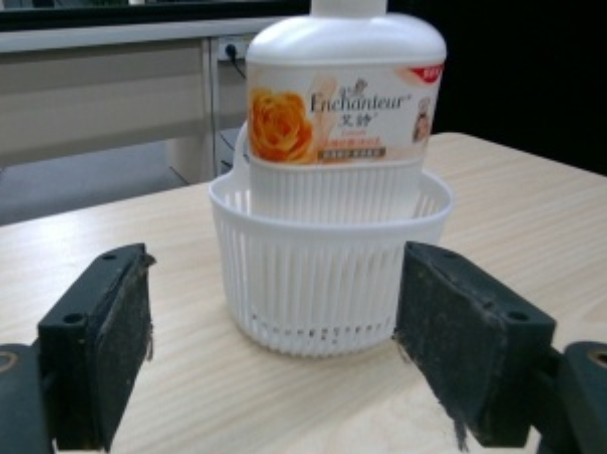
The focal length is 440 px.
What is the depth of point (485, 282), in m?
0.081
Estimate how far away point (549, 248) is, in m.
0.369
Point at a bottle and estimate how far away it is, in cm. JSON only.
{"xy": [346, 61], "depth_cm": 20.1}
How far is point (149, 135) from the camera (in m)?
1.700
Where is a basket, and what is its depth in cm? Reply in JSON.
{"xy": [310, 274], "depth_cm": 23.6}
